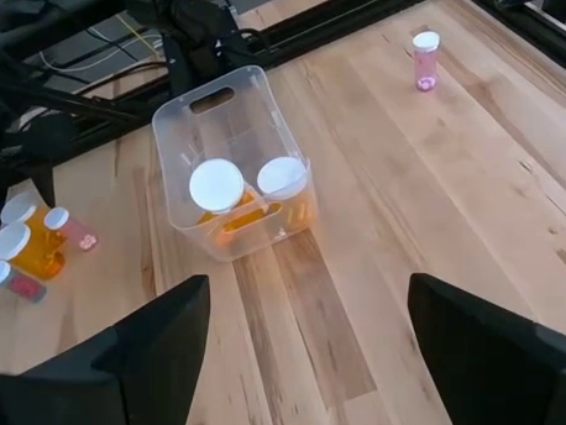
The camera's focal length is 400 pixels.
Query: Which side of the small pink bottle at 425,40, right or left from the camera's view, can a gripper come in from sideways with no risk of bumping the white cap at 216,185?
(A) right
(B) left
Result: (A)
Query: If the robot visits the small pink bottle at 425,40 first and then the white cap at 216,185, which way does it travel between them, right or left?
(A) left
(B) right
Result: (A)
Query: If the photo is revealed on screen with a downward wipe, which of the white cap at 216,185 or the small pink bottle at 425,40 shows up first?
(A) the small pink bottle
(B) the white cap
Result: (A)
